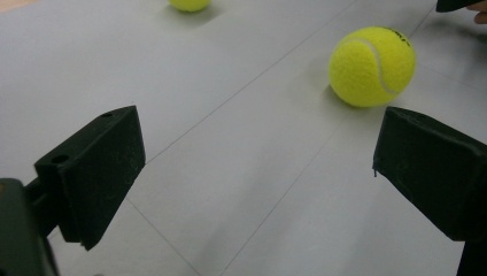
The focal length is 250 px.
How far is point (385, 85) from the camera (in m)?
0.190
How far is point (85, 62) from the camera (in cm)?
24.9
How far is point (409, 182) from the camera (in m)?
0.079
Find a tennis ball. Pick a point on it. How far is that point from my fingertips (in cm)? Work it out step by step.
Where the fingertips would meet: pixel (254, 126), depth ≈ 10.8 cm
Tennis ball: pixel (372, 59), depth ≈ 18.6 cm
Forward = object depth - fingertip depth = 18.6 - 10.8 = 7.8 cm
Right of the fingertips ≈ 9.2 cm
Down from the fingertips ≈ -5.4 cm
Distance = √(forward² + right² + down²) = √(7.8² + 9.2² + (-5.4)²) = 13.2 cm
